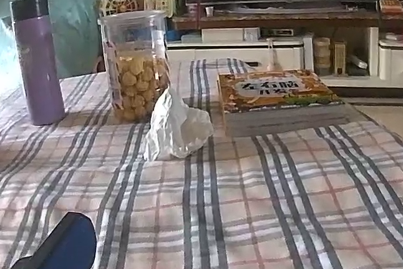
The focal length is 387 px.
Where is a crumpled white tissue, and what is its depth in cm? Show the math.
Location: (177, 127)
Edges: (154, 160), (192, 107)
Apparent size = sqrt((192 - 154)^2 + (160 - 107)^2) = 65 px
Physical size ≈ 7.4 cm
Distance = focal length * physical size / apparent size = 387 * 7.4 / 65 = 44.1 cm
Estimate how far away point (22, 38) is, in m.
0.50
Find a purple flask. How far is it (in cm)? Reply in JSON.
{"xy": [36, 61], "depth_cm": 51.4}
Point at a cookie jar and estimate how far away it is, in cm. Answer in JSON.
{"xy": [134, 67], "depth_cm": 52.3}
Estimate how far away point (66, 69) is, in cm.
183.8
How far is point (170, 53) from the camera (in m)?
2.07
